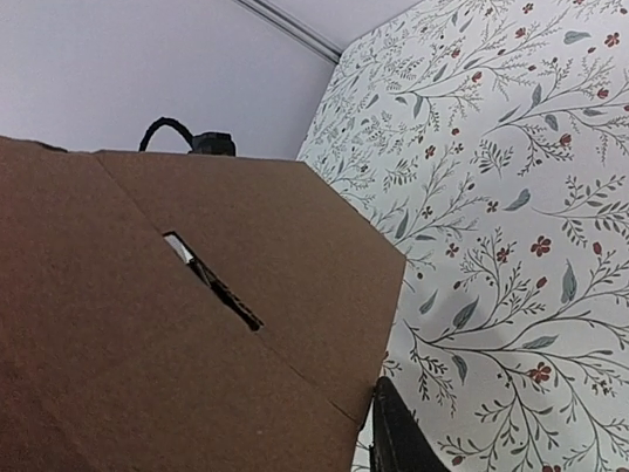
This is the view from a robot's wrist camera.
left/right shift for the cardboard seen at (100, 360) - Left: 3.7 centimeters.
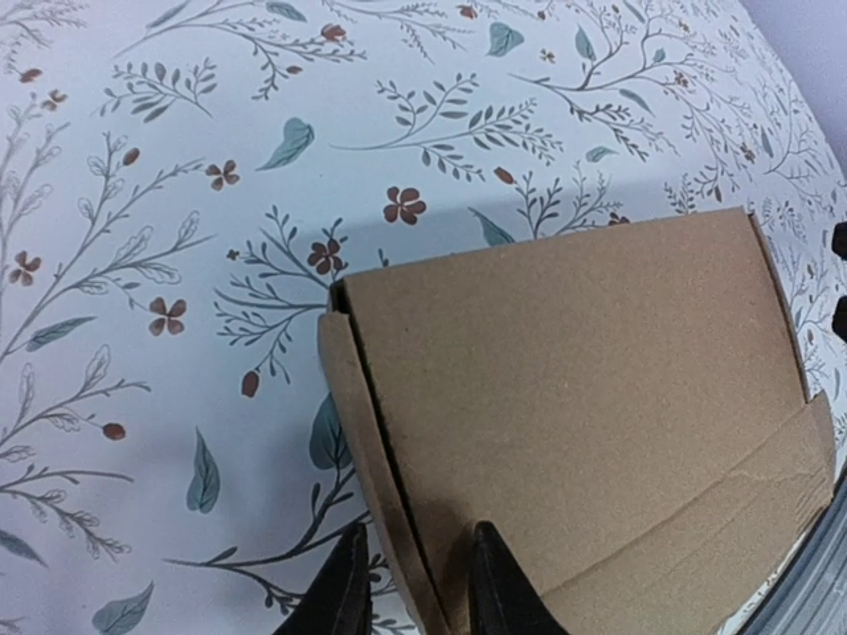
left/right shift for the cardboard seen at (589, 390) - Right: 4.4 centimeters.
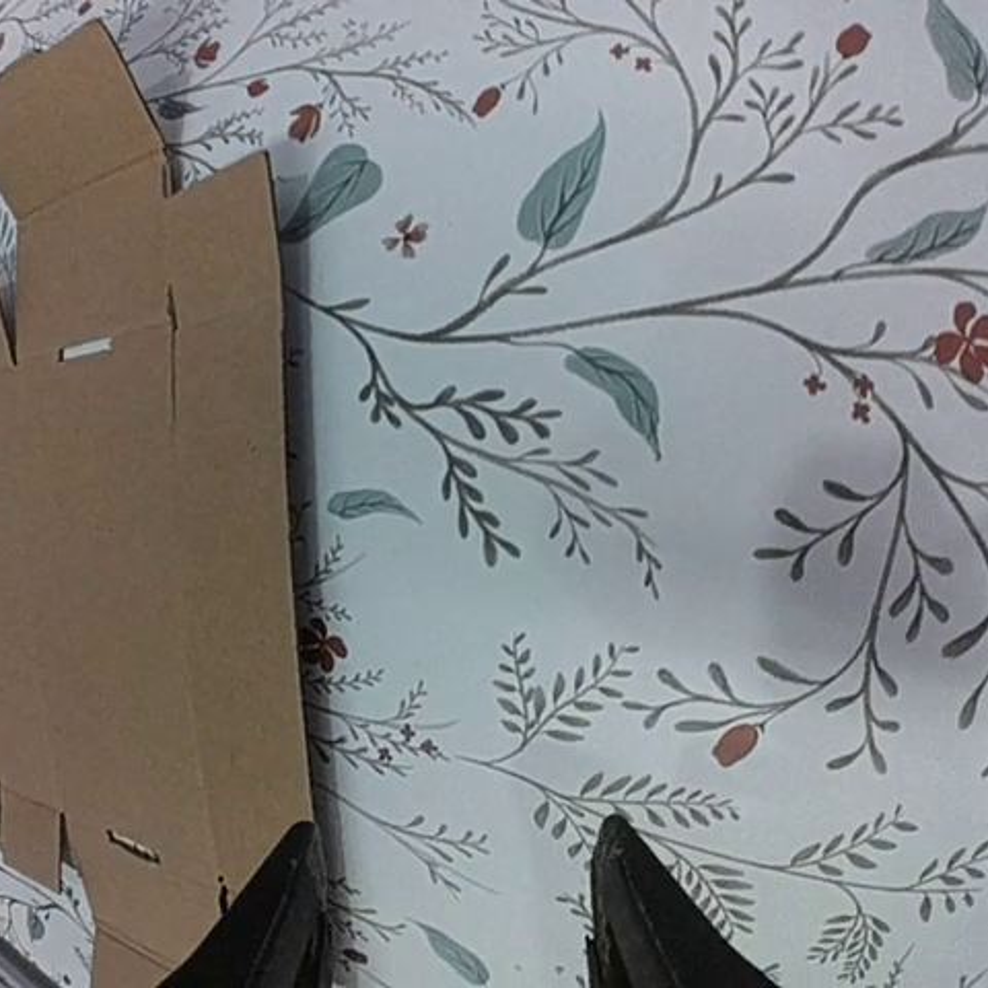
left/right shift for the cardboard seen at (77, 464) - Left: 12.4 centimeters.
